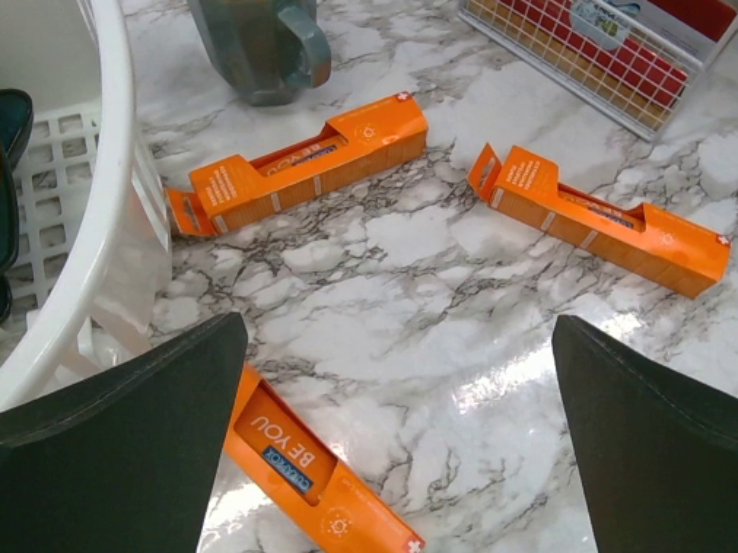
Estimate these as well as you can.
Operator: Would a gripper entering from the right border of the photo reach the white dish basket @ (35, 22) sooner than one entering from the left border? Answer in JSON.
Robot: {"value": "no"}
Operator: Using clock directions with 12 straight ahead, is the white dish basket @ (35, 22) nearer 3 o'clock or 9 o'clock for someone in front of the camera facing it? Answer in JSON.
Robot: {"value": "3 o'clock"}
